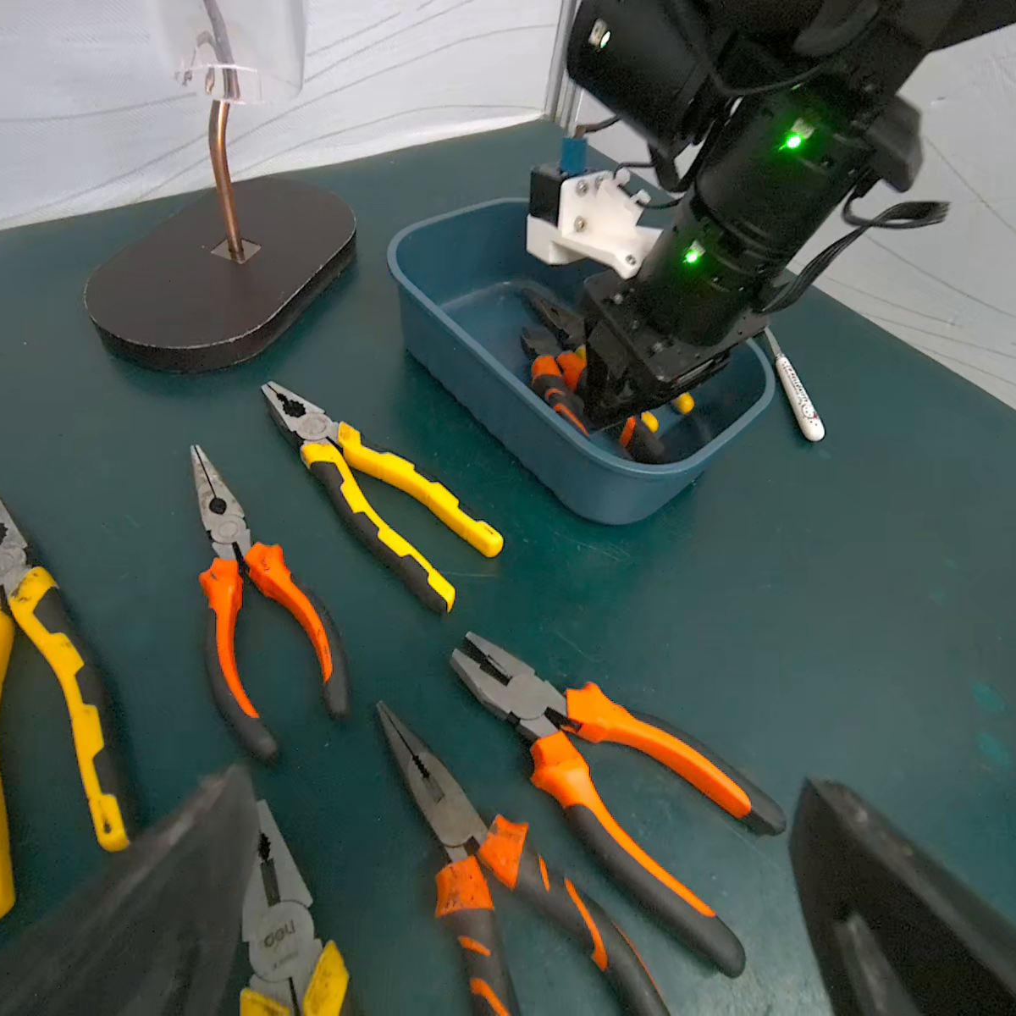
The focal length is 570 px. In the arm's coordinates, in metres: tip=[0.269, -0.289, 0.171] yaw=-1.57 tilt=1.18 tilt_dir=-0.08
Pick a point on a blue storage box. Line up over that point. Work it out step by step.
Blue storage box: pixel (470, 351)
Spot straight below the gripper: (453, 920)
Gap right in the picture: about -0.013 m (measured parallel to the ground, though from here the point appears right of the landing spot)
Gap up in the picture: about 0.243 m
Picture right, in the arm's axes = (cos(yaw), sin(yaw)) = (cos(-1.57), sin(-1.57)) = (0.001, -1.000)
Picture up, in the arm's axes = (-sin(yaw), cos(yaw)) = (1.000, 0.001)
Move = gap right * picture right + gap up * picture up = -0.013 * (0.001, -1.000) + 0.243 * (1.000, 0.001) = (0.243, 0.013) m
New position = tip + move = (0.269, -0.289) + (0.243, 0.013) = (0.512, -0.276) m
Length of the move = sqrt(0.243^2 + 0.013^2) = 0.243 m
Lined up already (within 0.02 m)? 0.243 >= 0.02, so no
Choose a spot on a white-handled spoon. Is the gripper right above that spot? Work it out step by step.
White-handled spoon: pixel (794, 395)
Spot straight below the gripper: (453, 920)
Gap right in the picture: about 0.240 m
Gap up in the picture: about 0.314 m
Picture right, in the arm's axes = (cos(yaw), sin(yaw)) = (cos(-1.57), sin(-1.57)) = (0.001, -1.000)
Picture up, in the arm's axes = (-sin(yaw), cos(yaw)) = (1.000, 0.001)
Move = gap right * picture right + gap up * picture up = 0.240 * (0.001, -1.000) + 0.314 * (1.000, 0.001) = (0.314, -0.240) m
New position = tip + move = (0.269, -0.289) + (0.314, -0.240) = (0.583, -0.529) m
Length of the move = sqrt(0.314^2 + (-0.240)^2) = 0.395 m
Lined up (within 0.02 m)? 0.395 >= 0.02, so no
